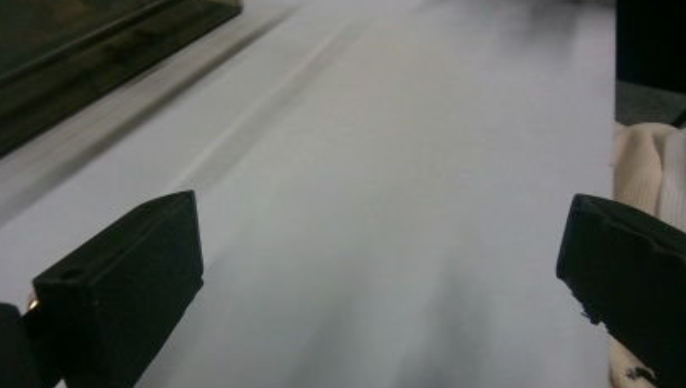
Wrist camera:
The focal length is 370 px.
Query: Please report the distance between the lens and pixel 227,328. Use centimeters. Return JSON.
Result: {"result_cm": 14.1}
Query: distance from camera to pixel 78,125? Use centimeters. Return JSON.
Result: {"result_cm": 21.7}
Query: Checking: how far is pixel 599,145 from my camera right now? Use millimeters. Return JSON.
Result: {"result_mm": 218}
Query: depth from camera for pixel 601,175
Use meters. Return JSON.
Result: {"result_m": 0.201}
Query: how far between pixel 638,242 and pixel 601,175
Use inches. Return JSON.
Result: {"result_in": 6.4}
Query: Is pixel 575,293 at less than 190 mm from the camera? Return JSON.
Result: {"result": true}
